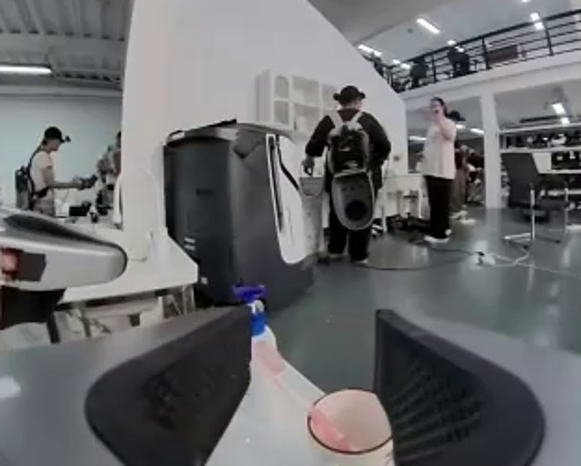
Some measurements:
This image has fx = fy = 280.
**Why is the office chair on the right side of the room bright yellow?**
The office chair on the right isn't yellow; it is dark, close to black.

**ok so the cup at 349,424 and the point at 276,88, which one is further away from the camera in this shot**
The point at 276,88

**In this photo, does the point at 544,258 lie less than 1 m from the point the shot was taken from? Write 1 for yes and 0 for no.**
0

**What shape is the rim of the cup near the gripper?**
The rim of the cup is round.

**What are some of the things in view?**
There are two dark gripper jaws, a spray bottle, a cup, several people, a chair and a large dark machine or bin.

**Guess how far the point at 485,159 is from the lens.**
About 4.69 m

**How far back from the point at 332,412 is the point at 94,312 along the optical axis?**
About 0.55 m

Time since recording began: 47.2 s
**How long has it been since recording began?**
47.2 s

